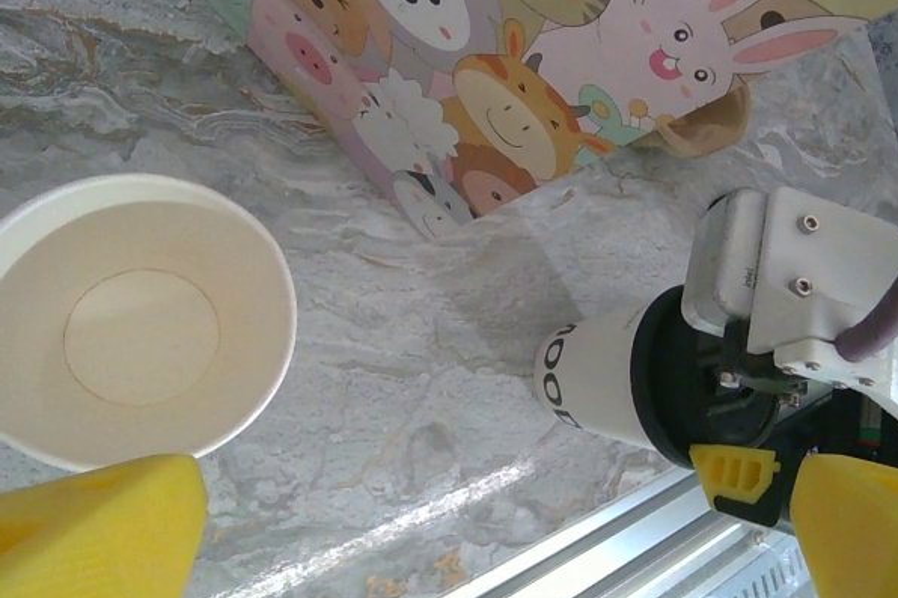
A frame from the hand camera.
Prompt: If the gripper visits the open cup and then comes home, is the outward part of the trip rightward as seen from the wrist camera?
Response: no

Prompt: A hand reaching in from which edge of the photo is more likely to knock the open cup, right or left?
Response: left

